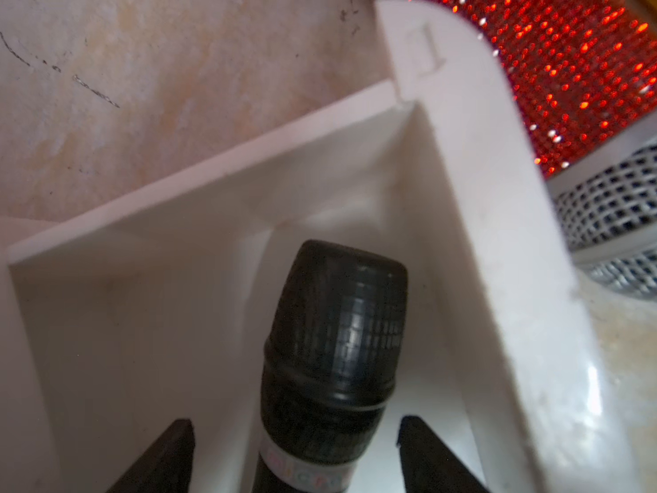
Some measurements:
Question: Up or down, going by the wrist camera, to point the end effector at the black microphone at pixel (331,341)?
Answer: up

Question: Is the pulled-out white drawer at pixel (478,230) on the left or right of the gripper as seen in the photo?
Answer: right

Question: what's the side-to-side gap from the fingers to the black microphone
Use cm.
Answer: right 1.0 centimeters

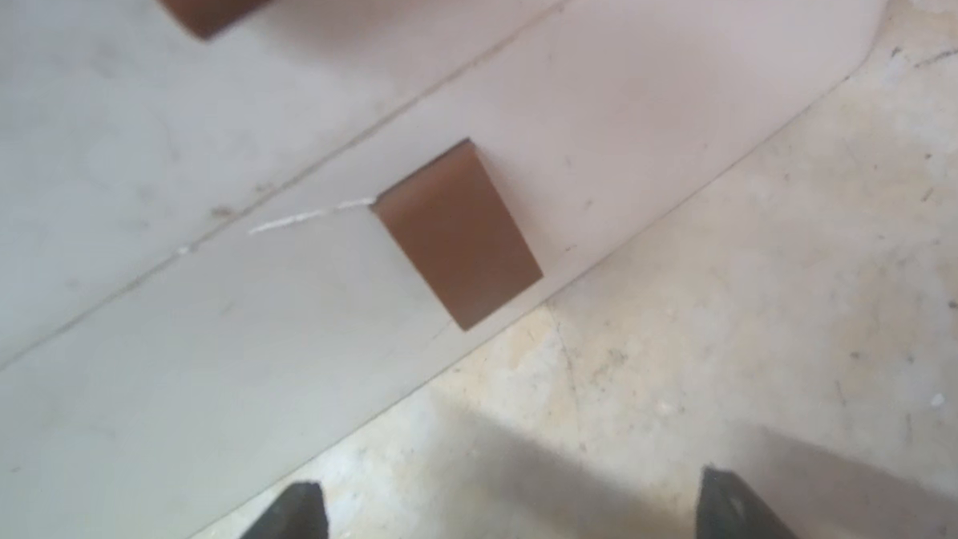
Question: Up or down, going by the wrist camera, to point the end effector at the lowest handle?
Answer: up

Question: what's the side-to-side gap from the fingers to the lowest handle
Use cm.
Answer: left 0.9 centimeters

